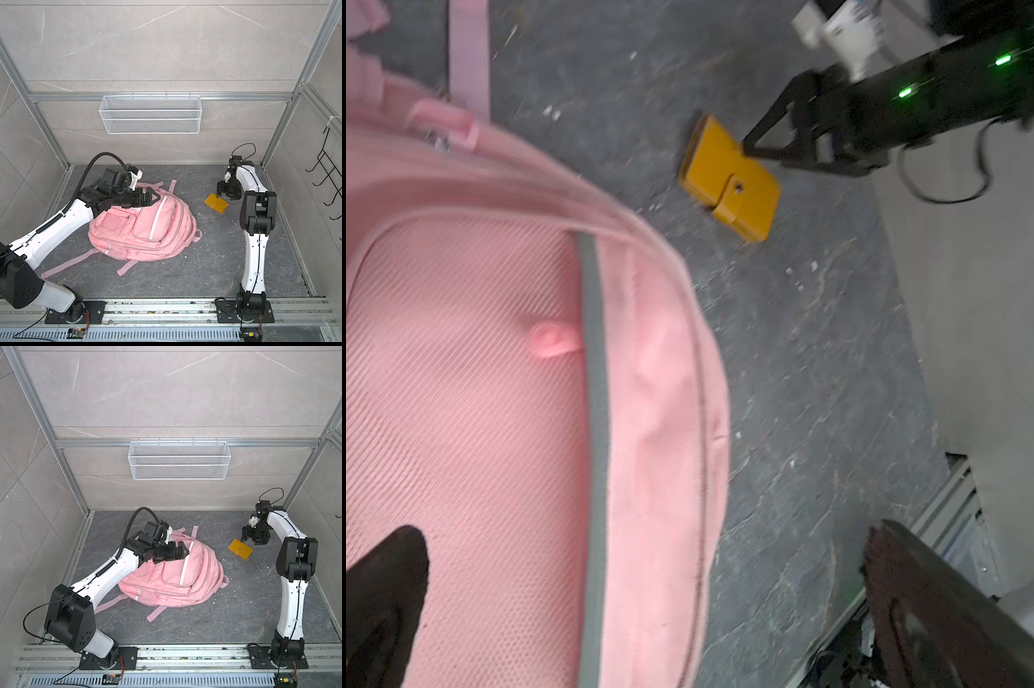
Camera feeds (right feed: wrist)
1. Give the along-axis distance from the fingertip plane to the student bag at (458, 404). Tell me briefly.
9.9 cm in the pointing direction.
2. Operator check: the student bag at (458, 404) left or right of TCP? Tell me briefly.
I'm going with left.
